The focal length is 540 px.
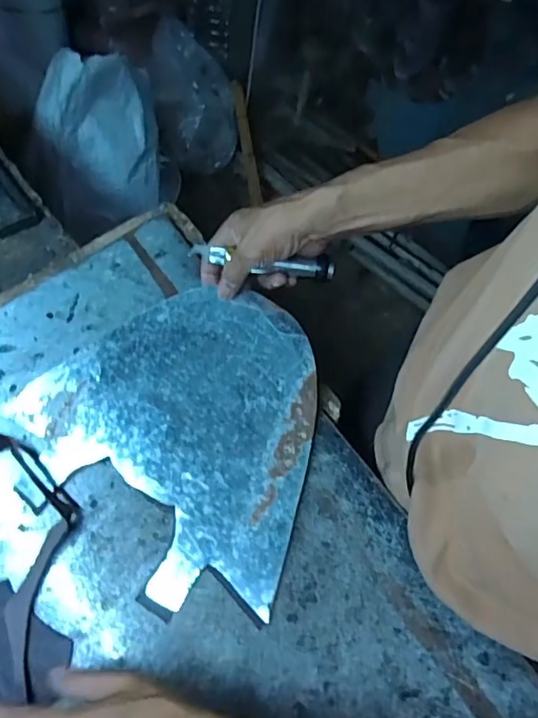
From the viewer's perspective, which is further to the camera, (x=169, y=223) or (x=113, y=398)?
(x=169, y=223)

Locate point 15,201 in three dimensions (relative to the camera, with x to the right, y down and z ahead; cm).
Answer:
(-30.0, -18.6, 65.2)

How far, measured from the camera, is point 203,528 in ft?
1.528

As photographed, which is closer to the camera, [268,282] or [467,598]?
[467,598]

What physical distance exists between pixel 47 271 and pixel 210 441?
265mm

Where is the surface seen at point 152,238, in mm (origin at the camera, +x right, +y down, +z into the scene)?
(-126, -128, 588)

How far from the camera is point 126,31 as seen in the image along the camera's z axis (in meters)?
1.890

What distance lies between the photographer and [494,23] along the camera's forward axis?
1317 millimetres

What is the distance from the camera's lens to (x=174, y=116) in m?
1.593

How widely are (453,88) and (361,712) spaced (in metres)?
1.521

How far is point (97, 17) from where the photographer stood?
1842 mm

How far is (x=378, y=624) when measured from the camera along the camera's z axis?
44.0 centimetres

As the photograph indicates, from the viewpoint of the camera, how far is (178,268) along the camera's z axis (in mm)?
585

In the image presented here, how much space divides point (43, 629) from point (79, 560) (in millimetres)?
58

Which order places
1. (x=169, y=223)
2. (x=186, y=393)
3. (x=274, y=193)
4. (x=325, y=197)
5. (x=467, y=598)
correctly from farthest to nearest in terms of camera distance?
(x=274, y=193)
(x=169, y=223)
(x=186, y=393)
(x=325, y=197)
(x=467, y=598)

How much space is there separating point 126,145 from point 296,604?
1.132m

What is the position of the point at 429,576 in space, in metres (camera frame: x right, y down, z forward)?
(0.126, 0.170, 0.409)

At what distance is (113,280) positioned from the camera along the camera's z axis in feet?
1.882

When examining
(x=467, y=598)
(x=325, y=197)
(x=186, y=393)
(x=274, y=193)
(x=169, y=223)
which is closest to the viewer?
(x=467, y=598)

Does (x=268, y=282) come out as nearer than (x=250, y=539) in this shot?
No

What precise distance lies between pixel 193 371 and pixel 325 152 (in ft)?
4.884

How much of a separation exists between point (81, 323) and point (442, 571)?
1.353ft

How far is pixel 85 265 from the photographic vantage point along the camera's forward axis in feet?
1.916
